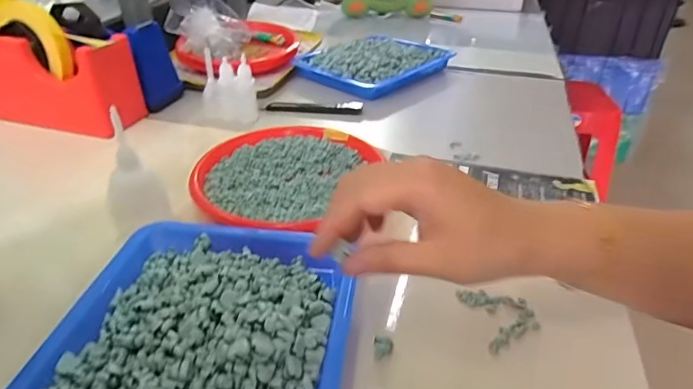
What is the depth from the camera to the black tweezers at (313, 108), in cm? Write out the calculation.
Opposite edges: (264, 108), (363, 108)
Real size parallel to the image plane: about 12.8 cm
Size in the image = 363 - 264 = 99 px
Focal length: about 480 px
Depth = focal length * real size / size in the image = 480 * 12.8 / 99 = 62.1 cm
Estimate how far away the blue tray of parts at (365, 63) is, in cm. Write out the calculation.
Opposite edges: (315, 82), (450, 50)
Real size parallel to the image plane: about 21.0 cm
Size in the image = sqrt((450 - 315)^2 + (82 - 50)^2) = 139 px
Depth = focal length * real size / size in the image = 480 * 21.0 / 139 = 72.5 cm
